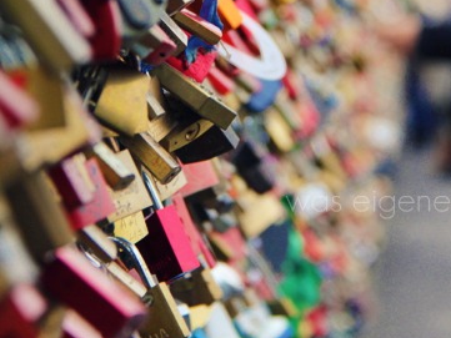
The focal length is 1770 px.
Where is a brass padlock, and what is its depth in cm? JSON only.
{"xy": [124, 101], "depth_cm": 93.0}
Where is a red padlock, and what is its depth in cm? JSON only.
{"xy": [166, 240], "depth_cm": 102.6}
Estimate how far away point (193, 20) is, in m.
1.019
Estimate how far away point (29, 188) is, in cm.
72.7
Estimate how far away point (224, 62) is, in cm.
122.0
